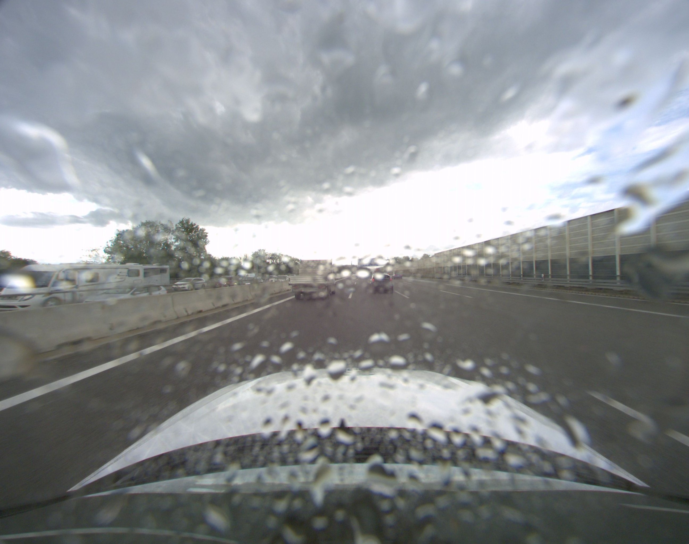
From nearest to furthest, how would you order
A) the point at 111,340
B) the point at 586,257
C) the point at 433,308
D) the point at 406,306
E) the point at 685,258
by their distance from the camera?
the point at 111,340
the point at 433,308
the point at 406,306
the point at 685,258
the point at 586,257

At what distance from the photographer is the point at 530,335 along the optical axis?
19.8 feet

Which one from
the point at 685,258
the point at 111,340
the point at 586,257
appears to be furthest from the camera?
the point at 586,257

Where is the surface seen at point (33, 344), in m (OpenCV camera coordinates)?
(-5.76, 1.34, 4.71)

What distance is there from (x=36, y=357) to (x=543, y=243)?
3072cm

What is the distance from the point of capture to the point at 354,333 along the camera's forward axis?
20.8 ft

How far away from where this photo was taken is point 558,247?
2214 centimetres

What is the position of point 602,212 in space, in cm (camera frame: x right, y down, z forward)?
(1768, -402, 1799)

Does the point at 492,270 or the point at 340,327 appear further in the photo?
the point at 492,270

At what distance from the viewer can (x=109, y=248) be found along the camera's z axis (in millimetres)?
69623

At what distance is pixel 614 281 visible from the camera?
16084 millimetres

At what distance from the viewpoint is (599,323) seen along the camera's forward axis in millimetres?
7417

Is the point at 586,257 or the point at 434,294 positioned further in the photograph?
the point at 586,257

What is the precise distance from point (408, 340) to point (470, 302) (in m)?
8.45

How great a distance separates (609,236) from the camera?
1754 centimetres

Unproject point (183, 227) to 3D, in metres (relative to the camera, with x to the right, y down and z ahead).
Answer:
(-50.38, -12.85, 78.31)

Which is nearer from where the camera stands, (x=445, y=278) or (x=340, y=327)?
(x=340, y=327)

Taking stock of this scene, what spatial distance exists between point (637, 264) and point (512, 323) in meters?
15.6

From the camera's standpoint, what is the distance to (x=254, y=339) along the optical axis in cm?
592

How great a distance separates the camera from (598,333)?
6179 millimetres

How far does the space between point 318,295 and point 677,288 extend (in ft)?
58.3

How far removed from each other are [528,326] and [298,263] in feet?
36.5

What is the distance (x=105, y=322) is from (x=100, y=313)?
23cm
